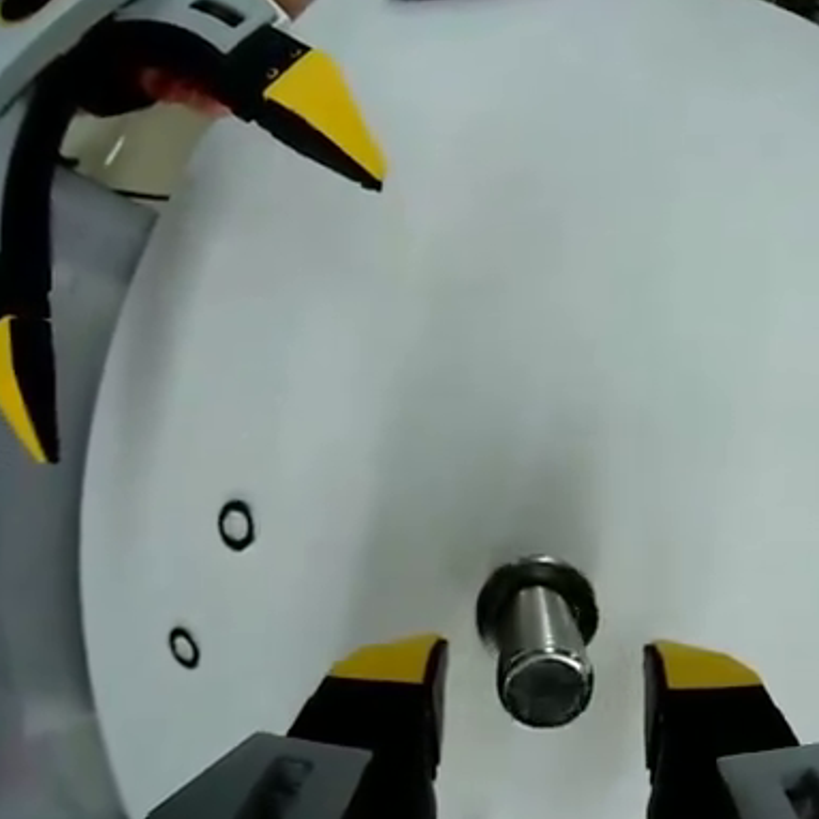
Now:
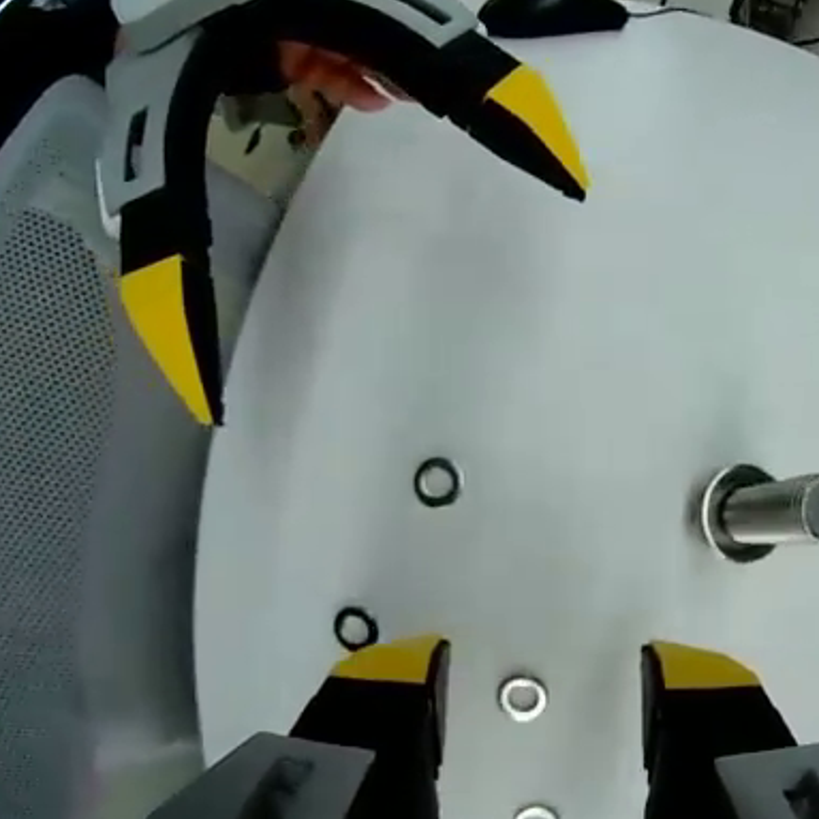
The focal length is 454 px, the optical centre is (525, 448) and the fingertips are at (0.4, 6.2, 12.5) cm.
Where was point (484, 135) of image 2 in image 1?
[281, 132]
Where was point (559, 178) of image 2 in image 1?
[353, 170]
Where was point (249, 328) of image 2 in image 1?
[120, 337]
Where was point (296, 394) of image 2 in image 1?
[156, 405]
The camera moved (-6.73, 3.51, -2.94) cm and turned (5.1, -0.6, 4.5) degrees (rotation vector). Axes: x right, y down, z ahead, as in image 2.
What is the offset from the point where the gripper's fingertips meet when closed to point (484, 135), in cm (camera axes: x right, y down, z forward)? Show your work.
Match in image 1: (281, 132)
Lens distortion: too large to triangulate
Depth by eye: about 13.8 cm
Right of the camera: about -1.5 cm
Down from the camera: about -11.5 cm
Offset = (right, down, depth) - fingertips = (-1.5, -11.5, 13.8) - (0.4, 6.2, 12.5) = (-1.9, -17.7, 1.3) cm
Between the fingers? no
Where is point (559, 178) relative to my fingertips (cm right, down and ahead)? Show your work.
Match in image 1: (353, 170)
Lens distortion: too large to triangulate
Depth by eye: about 13.9 cm
Right of the camera: about 1.2 cm
Down from the camera: about -9.5 cm
Offset = (right, down, depth) - fingertips = (1.2, -9.5, 13.9) - (0.4, 6.2, 12.5) = (0.8, -15.7, 1.4) cm
Between the fingers? no
